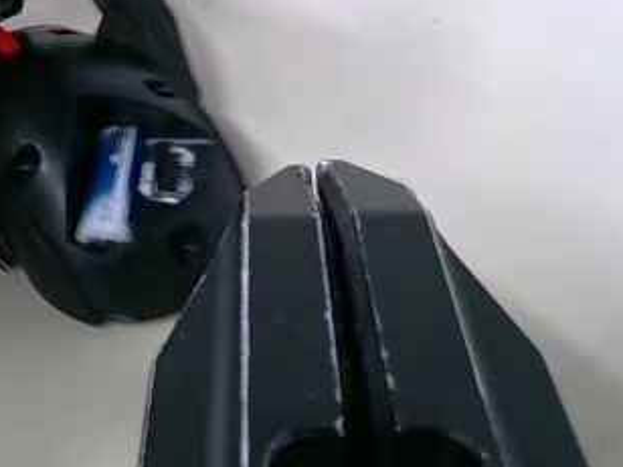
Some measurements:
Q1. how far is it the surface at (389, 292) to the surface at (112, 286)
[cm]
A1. 12.5 cm

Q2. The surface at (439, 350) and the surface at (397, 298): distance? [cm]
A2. 0.6 cm

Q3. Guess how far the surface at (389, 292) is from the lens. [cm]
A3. 6.9 cm

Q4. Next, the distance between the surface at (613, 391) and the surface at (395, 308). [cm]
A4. 13.1 cm

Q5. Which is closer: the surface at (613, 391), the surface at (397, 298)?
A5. the surface at (397, 298)

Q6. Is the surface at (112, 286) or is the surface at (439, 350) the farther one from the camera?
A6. the surface at (112, 286)

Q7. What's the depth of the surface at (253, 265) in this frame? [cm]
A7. 7.2 cm

